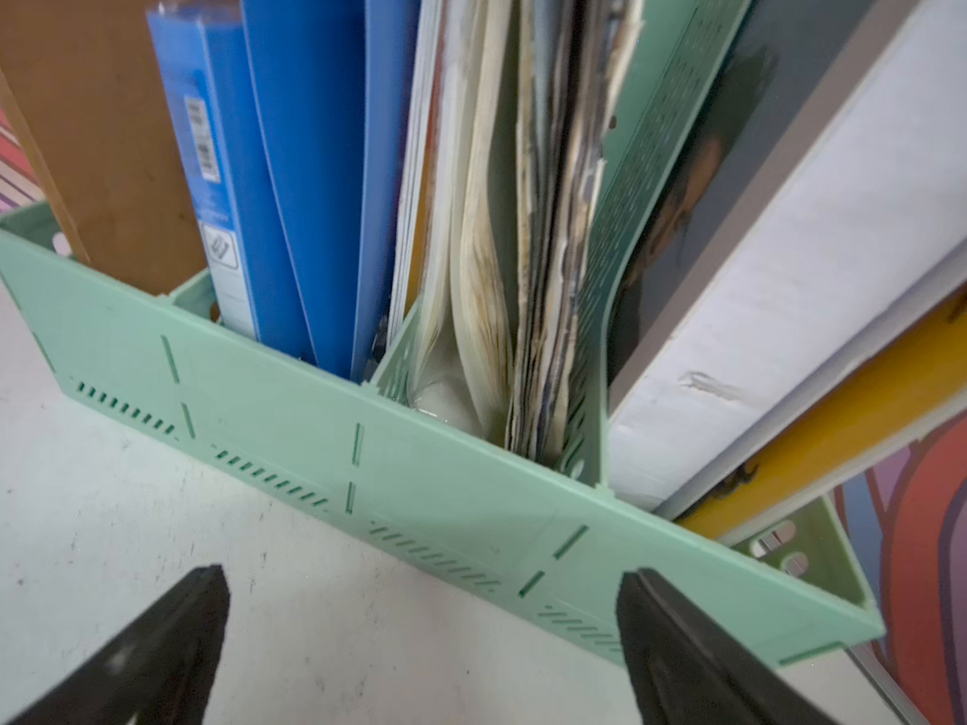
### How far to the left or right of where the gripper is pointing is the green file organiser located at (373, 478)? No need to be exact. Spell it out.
left twenty-five millimetres

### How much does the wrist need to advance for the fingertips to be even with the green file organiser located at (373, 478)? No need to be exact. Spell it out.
fifty-nine millimetres

